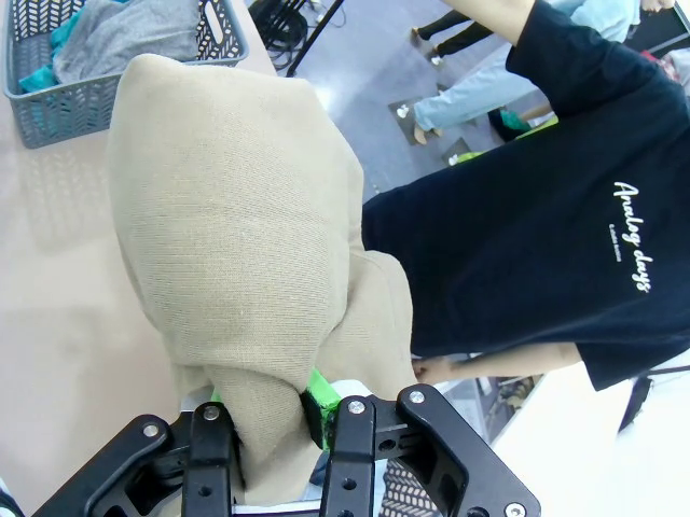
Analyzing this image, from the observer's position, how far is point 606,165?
0.396m

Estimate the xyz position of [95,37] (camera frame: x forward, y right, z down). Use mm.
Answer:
(272, -241, -223)

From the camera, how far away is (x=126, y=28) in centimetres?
28.3

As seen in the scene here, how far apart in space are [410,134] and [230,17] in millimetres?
1729

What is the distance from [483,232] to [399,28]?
7.407 feet

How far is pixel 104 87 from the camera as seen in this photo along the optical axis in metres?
0.313

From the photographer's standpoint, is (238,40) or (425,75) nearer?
(238,40)

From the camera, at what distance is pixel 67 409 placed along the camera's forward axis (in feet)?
1.103

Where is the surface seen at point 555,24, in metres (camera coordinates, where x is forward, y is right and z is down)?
(0.384, 0.275, -0.319)

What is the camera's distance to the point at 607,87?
38.5cm

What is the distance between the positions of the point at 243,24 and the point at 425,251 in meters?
0.513

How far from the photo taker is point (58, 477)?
0.306 metres

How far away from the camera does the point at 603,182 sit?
1.321 feet

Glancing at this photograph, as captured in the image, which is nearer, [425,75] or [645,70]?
[645,70]

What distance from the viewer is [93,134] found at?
41.3cm

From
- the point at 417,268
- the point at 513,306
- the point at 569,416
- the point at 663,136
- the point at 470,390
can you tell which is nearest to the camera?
the point at 663,136

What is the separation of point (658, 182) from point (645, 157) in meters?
0.035

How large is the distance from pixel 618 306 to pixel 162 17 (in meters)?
0.611

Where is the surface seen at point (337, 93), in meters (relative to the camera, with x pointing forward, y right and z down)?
(1.740, -0.034, -0.839)

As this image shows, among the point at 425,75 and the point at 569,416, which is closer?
the point at 569,416

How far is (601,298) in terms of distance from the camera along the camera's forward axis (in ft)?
1.356

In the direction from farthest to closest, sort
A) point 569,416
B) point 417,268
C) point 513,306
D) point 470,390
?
point 470,390, point 569,416, point 417,268, point 513,306

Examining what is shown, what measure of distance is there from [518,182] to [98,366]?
1.894 ft
